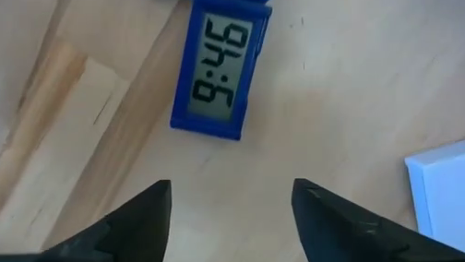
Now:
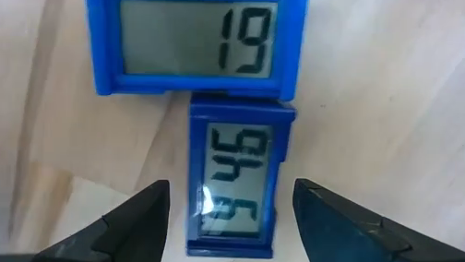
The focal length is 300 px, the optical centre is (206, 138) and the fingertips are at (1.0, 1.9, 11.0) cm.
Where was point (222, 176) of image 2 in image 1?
[209, 62]
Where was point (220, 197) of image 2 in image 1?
[205, 80]
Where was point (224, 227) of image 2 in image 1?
[204, 108]
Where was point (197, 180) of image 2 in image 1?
[189, 59]
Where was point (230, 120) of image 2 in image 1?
[222, 13]
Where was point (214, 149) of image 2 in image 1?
[206, 37]
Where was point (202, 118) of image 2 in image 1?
[201, 8]
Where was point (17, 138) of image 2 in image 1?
[52, 11]
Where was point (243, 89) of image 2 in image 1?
out of view
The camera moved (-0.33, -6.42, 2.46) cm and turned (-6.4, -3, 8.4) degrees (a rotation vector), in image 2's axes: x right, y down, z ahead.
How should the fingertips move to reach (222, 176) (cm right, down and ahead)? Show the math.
In image 1: (209, 62)
Lens distortion: small
With the camera's turn undone = (209, 62) rotated by (6.4, 3, -8.4) degrees = (211, 24)
Disparity in y = 24 - 176 = -152 px
Pixels from centre = 24 - 138 = -114 px
Depth = (focal length * move down - pixels from centre * move ahead) / disparity = (300 * (-6.42) - (-114) * 2.46) / (-152) = (-1926 - (-280.44)) / (-152) = -1645.56 / (-152) = 10.8 cm
Right of the camera = (x - centre x) * depth / focal length = (222 - 206) * 10.8 / 300 = 0.6 cm
Down from the camera = (y - centre y) * depth / focal length = (176 - 138) * 10.8 / 300 = 1.4 cm
Offset = (right, down, depth) - fingertips = (0.6, 1.4, 10.8) - (1.0, 1.9, 11.0) = (-0.4, -0.5, -0.2) cm
Would closing now pinch that exact spot? yes
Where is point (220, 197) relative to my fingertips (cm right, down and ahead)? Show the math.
In image 1: (205, 80)
Lens distortion: small
With the camera's turn undone = (205, 80) rotated by (6.4, 3, -8.4) degrees = (210, 44)
Disparity in y = 44 - 197 = -153 px
Pixels from centre = 44 - 138 = -94 px
Depth = (focal length * move down - pixels from centre * move ahead) / disparity = (300 * (-6.42) - (-94) * 2.46) / (-153) = (-1926 - (-231.24)) / (-153) = -1694.76 / (-153) = 11.1 cm
Right of the camera = (x - centre x) * depth / focal length = (220 - 206) * 11.1 / 300 = 0.5 cm
Down from the camera = (y - centre y) * depth / focal length = (197 - 138) * 11.1 / 300 = 2.2 cm
Offset = (right, down, depth) - fingertips = (0.5, 2.2, 11.1) - (1.0, 1.9, 11.0) = (-0.5, 0.3, 0.1) cm
Would closing now pinch that exact spot? yes
